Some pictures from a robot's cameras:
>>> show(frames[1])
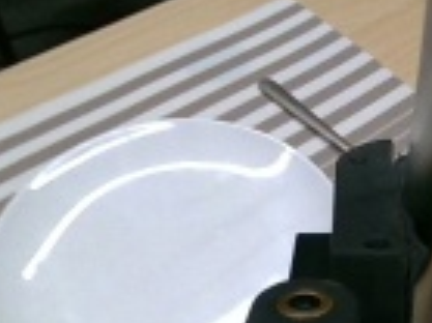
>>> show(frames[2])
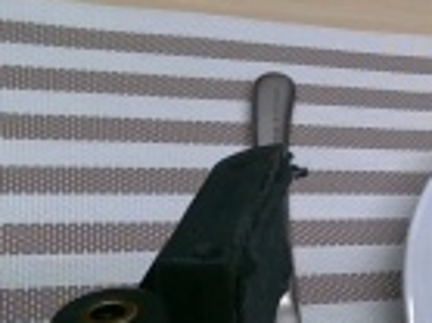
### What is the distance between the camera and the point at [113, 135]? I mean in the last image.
261 millimeters

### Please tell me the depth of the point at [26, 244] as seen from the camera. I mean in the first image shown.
405 millimeters

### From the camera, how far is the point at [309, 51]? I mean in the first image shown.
516 millimeters

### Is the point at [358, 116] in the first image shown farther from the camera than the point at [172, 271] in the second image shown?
yep

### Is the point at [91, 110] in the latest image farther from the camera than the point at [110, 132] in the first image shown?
nope

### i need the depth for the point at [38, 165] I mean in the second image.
248 millimeters

